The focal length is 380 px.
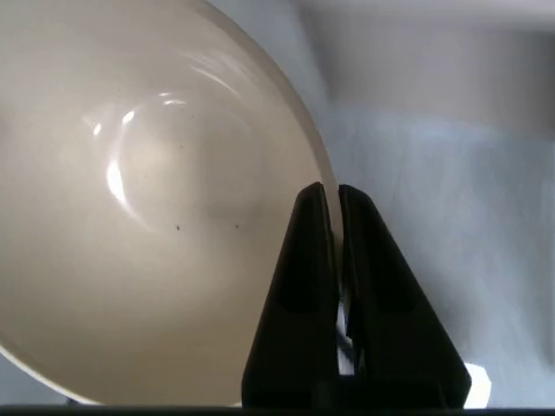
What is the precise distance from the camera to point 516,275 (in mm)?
647

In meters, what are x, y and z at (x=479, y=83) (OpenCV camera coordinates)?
(0.305, -0.188, 0.549)

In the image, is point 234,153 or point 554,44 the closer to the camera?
point 234,153

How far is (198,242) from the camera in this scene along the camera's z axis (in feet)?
0.550

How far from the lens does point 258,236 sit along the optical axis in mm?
158

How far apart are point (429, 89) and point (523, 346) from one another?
0.477m

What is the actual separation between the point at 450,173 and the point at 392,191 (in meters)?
0.111

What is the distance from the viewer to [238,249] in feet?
0.531

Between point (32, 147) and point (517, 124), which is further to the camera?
point (517, 124)

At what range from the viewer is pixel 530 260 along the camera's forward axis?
643mm

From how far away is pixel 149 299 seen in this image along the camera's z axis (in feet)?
0.541

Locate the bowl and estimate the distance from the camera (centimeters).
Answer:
[134, 231], 17.2 centimeters

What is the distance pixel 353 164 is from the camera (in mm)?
725

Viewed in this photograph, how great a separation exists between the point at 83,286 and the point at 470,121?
0.571 meters

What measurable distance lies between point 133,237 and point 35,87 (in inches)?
2.71

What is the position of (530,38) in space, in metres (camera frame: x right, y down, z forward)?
(0.368, -0.247, 0.521)

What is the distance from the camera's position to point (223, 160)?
157 millimetres
